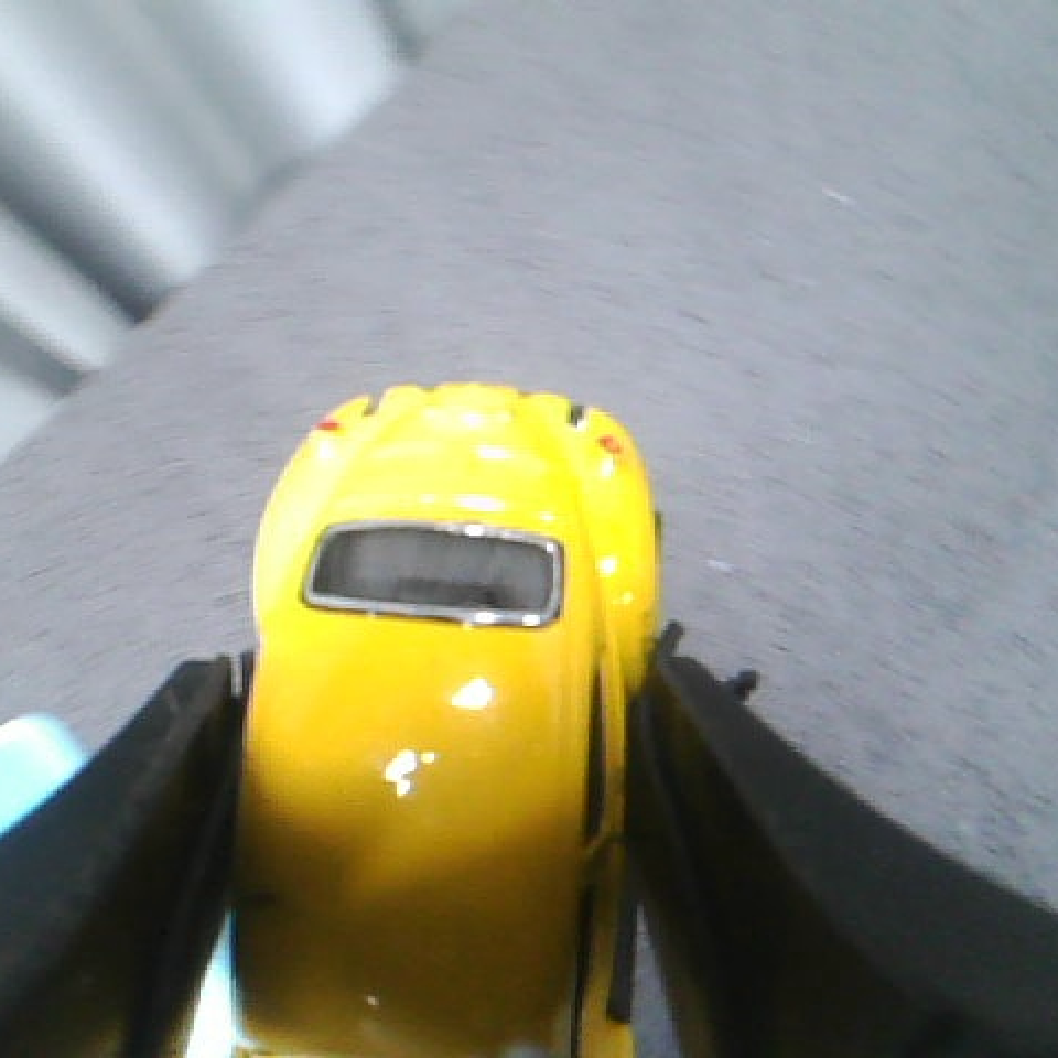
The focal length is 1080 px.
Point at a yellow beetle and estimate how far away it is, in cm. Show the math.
Location: (457, 563)
Endpoints: (249, 712), (623, 733)
Size in the image = sqrt((623 - 249)**2 + (733 - 712)**2) = 375 px
Real size ~ 3.8 cm
Distance from the camera = focal length * real size / size in the image = 1080 * 3.8 / 375 = 10.9 cm
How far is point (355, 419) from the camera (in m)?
0.12
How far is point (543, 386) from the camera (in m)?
0.38
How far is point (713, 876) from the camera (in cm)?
9.1
